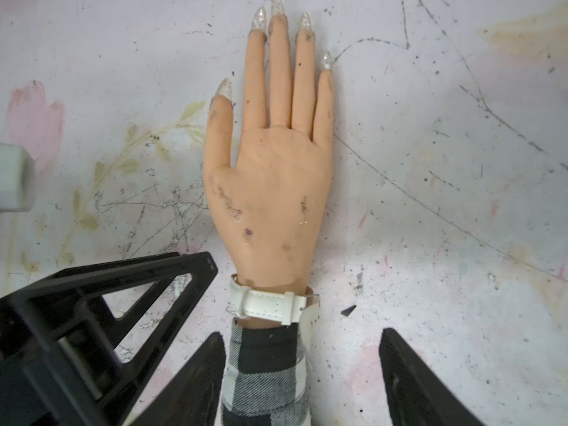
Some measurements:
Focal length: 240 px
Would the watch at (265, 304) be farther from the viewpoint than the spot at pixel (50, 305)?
yes
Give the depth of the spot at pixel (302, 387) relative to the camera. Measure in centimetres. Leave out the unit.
15.1
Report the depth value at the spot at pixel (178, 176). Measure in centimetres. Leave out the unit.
22.9
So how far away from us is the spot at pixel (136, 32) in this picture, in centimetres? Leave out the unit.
24.5
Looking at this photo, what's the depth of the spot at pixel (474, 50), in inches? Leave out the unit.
5.7
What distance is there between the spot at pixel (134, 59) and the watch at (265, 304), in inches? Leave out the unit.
10.2
